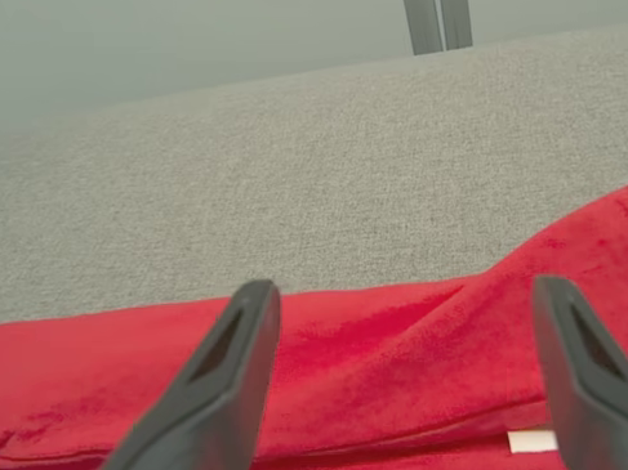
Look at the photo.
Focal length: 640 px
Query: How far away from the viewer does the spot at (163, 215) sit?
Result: approximately 365 mm
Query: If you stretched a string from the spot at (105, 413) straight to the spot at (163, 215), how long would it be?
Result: approximately 146 mm
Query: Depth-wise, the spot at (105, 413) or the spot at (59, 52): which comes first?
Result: the spot at (105, 413)
